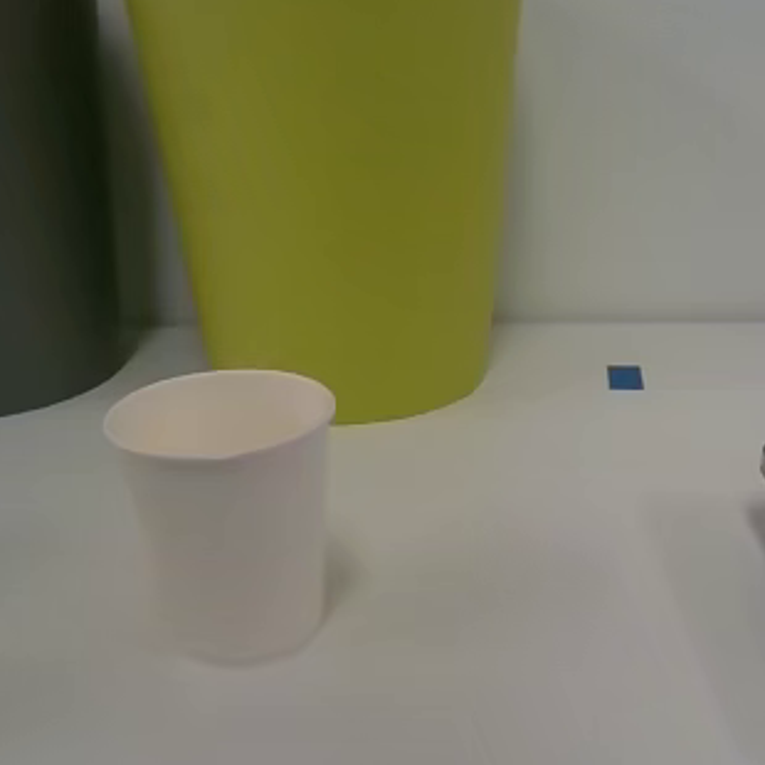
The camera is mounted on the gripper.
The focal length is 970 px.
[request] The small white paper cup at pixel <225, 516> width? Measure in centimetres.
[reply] 6.0 centimeters
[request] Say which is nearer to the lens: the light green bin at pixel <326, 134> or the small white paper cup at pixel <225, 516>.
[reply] the small white paper cup
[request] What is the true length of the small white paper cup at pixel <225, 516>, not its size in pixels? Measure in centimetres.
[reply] 9.9 centimeters
